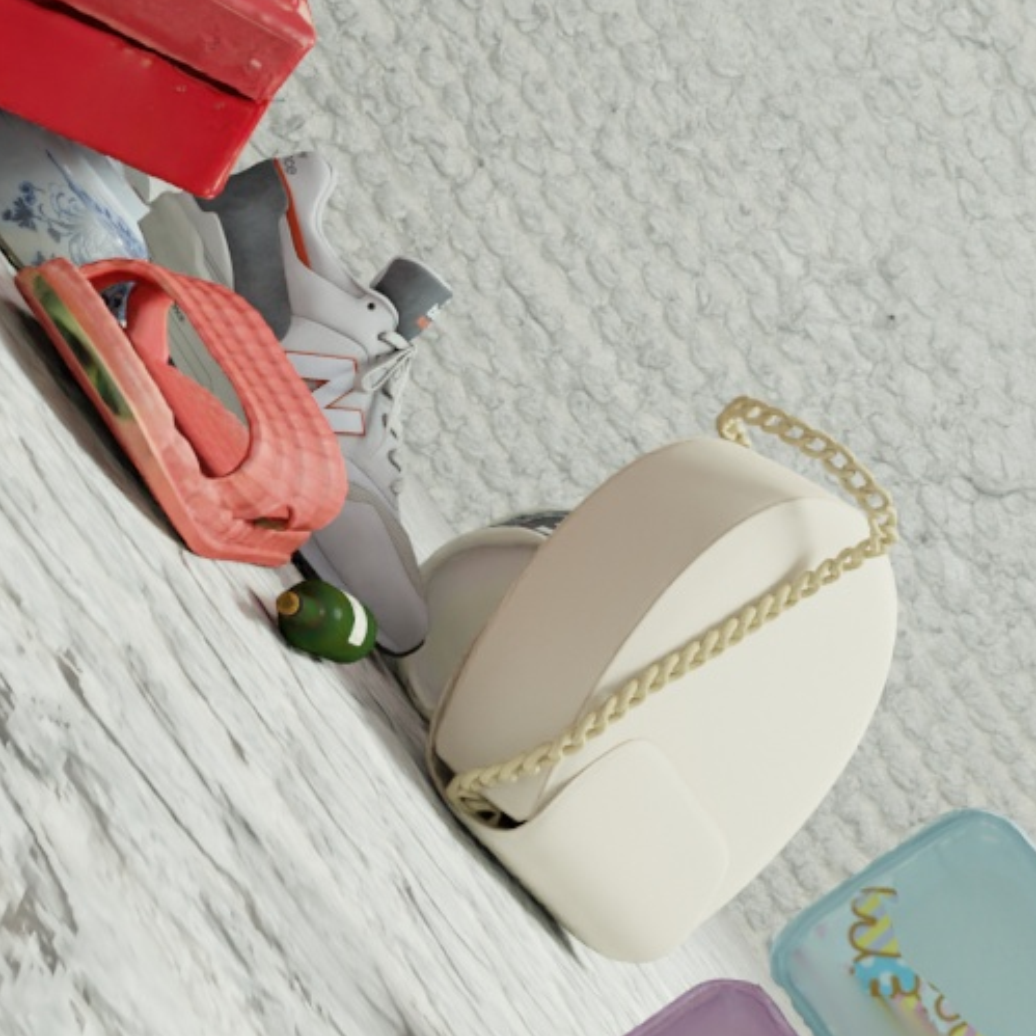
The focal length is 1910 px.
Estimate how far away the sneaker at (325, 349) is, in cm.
85.6
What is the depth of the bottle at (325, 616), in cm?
66.7
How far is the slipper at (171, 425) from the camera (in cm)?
66.0
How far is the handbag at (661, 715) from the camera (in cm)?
80.5
